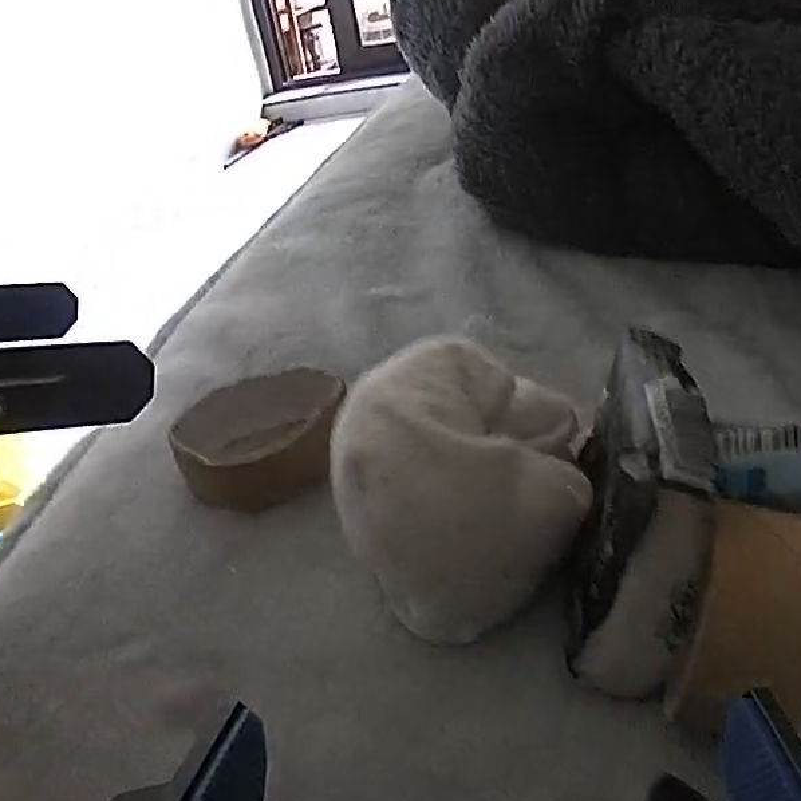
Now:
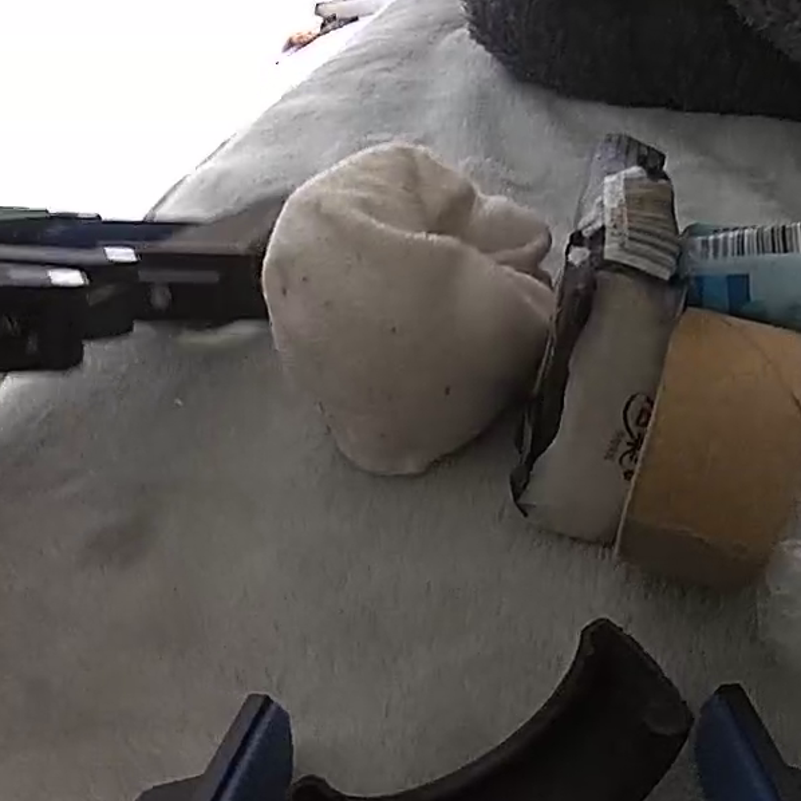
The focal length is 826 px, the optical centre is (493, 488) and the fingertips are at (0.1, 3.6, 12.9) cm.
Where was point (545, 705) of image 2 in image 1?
out of view
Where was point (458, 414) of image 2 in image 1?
[514, 592]
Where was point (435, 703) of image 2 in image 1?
out of view
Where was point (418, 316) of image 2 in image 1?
[484, 512]
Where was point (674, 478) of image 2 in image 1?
[723, 659]
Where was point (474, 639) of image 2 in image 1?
[547, 788]
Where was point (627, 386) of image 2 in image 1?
[675, 576]
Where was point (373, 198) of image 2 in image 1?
[438, 403]
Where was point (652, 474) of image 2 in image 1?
[706, 657]
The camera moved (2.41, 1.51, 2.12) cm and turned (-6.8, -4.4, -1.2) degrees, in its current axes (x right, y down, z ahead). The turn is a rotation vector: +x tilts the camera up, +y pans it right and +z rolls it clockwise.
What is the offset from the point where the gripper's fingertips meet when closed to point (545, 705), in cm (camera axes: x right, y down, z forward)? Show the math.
Match in image 1: out of view, so can't triangulate
Depth by eye ~ 11.1 cm
Right of the camera = (x - centre x) * depth / focal length = (545 - 493) * 11.1 / 826 = 0.7 cm
Down from the camera = (y - centre y) * depth / focal length = (705 - 488) * 11.1 / 826 = 2.9 cm
Offset = (right, down, depth) - fingertips = (0.7, 2.9, 11.1) - (0.1, 3.6, 12.9) = (0.6, -0.7, -1.8) cm
Between the fingers? maybe
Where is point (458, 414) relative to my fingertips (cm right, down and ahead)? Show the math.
Match in image 1: (514, 592)
Lens distortion: small
Without the rotation = (514, 592) rotated by (6.8, 4.4, 1.2) degrees = (576, 495)
Shift in x = 576 - 458 = 118 px
Pixels from centre = 576 - 493 = 83 px
Depth = (focal length * move right - pixels from centre * move ahead) / shift = (826 * 2.41 - 83 * 2.12) / 118 = (1990.66 - 175.96) / 118 = 1814.7 / 118 = 15.4 cm
Right of the camera = (x - centre x) * depth / focal length = (458 - 493) * 15.4 / 826 = -0.7 cm
Down from the camera = (y - centre y) * depth / focal length = (414 - 488) * 15.4 / 826 = -1.4 cm
Offset = (right, down, depth) - fingertips = (-0.7, -1.4, 15.4) - (0.1, 3.6, 12.9) = (-0.8, -5.0, 2.5) cm
Between the fingers? no
